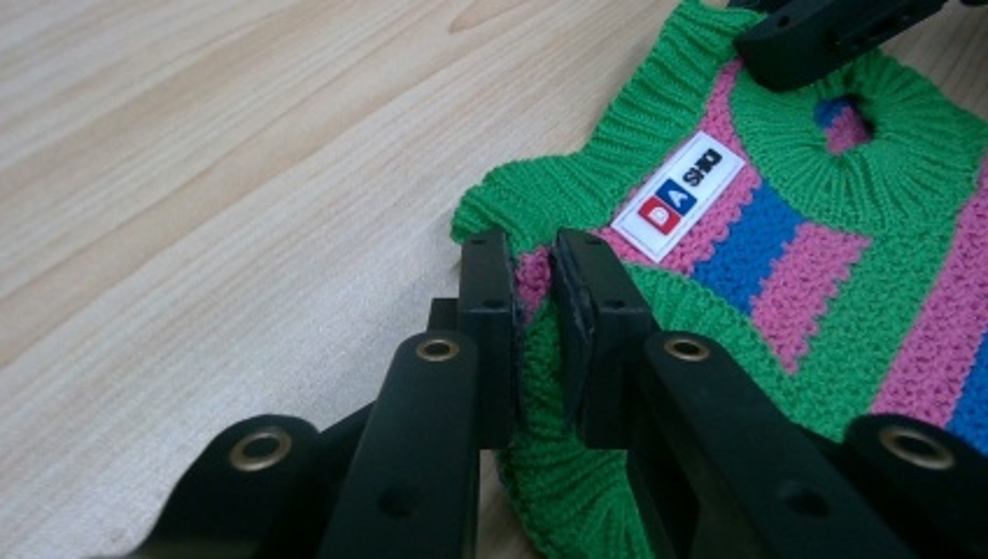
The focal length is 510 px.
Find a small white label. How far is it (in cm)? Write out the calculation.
Pixel: (683, 187)
Endpoints: (655, 173), (701, 216)
Apparent span = √((701 − 655)² + (216 − 173)²) = 63 px
Real span ≈ 1.5 cm
Depth = focal length × real span / apparent span = 510 × 1.5 / 63 = 12.1 cm
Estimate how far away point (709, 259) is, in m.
0.11
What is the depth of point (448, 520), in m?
0.05
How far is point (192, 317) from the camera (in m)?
0.11
